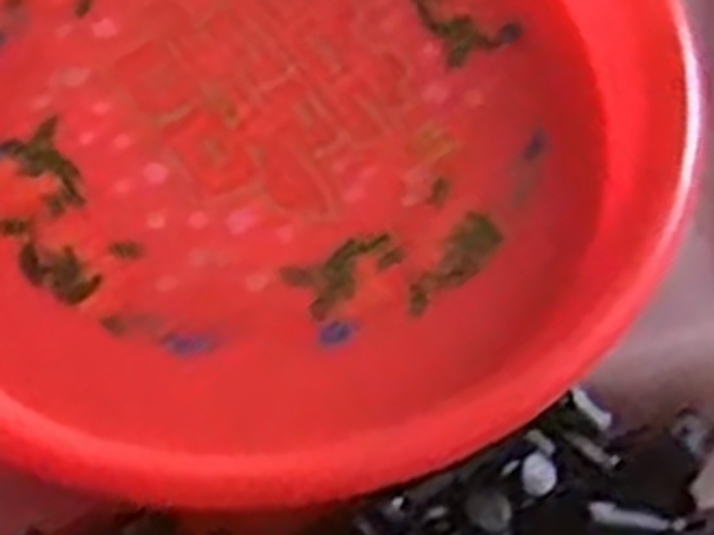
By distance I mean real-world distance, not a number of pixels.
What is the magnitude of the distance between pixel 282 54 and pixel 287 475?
0.145 metres

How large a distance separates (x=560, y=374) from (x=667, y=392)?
0.036m

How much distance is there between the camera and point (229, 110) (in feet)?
1.427

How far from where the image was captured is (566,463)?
37.6 cm

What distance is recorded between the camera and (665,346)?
0.399m

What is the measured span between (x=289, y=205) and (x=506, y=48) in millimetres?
87

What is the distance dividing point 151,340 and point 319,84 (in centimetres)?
9.8

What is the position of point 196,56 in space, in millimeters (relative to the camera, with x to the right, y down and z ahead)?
(-50, -65, 445)

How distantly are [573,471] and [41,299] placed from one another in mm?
152

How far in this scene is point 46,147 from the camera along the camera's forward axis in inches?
16.91

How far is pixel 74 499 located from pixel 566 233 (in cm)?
15.4

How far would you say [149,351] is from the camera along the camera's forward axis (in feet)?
1.305

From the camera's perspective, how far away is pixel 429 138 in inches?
17.09

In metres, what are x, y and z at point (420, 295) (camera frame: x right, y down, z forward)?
(0.017, 0.008, 0.411)

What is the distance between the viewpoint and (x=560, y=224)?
0.415 metres

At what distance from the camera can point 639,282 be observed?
15.17 inches

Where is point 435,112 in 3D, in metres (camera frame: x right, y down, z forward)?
(0.023, -0.047, 0.440)

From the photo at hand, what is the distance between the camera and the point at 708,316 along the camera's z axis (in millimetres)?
407
